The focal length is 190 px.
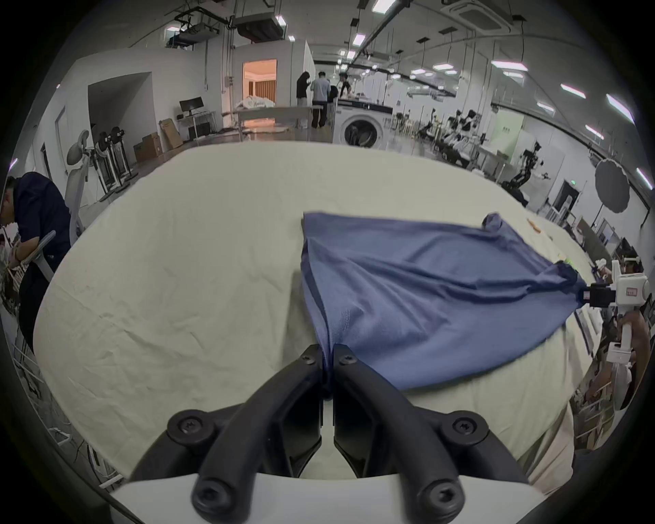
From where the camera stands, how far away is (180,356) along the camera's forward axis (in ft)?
0.53

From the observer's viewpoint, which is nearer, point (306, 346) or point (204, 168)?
point (306, 346)

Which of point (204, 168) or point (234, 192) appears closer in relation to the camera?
point (234, 192)

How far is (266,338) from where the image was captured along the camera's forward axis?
199 mm

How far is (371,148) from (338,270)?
2.11m

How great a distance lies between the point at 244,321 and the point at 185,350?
0.08 meters

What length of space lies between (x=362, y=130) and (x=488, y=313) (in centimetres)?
215.0

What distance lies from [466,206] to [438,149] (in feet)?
19.16

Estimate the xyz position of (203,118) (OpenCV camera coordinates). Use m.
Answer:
(-3.699, -4.278, 3.905)

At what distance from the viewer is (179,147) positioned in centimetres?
339.0

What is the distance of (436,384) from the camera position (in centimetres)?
14.9

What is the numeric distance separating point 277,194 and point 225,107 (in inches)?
268.26

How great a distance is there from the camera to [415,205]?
456 mm

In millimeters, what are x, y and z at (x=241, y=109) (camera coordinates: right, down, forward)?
(-854, -1506, 1388)

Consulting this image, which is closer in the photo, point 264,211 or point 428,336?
point 428,336

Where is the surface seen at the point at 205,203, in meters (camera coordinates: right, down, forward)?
(-0.284, -0.135, 0.377)

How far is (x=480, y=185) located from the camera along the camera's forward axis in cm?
77.2

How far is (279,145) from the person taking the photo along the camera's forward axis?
0.76 meters

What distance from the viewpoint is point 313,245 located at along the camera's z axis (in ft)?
0.90

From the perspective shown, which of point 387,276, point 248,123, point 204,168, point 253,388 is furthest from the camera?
point 248,123

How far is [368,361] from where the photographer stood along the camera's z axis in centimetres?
15.5

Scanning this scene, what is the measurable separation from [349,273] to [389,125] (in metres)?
2.12

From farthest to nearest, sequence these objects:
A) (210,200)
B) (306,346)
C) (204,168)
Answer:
(204,168) → (210,200) → (306,346)
